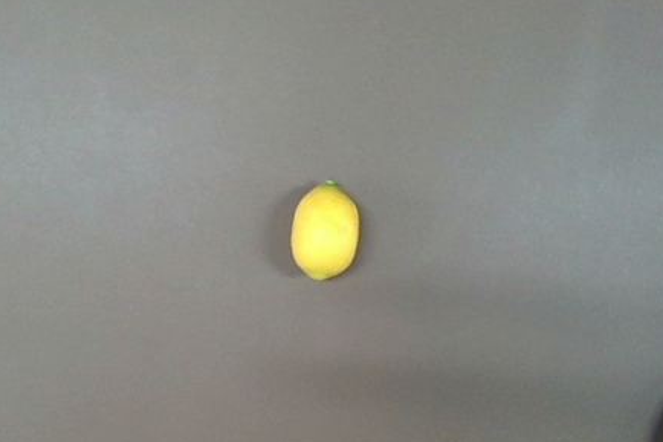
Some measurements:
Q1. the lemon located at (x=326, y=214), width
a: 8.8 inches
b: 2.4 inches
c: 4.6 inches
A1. b

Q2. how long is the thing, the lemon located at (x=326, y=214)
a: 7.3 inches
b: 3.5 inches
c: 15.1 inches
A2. b

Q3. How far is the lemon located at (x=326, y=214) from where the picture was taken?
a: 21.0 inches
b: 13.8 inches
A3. a

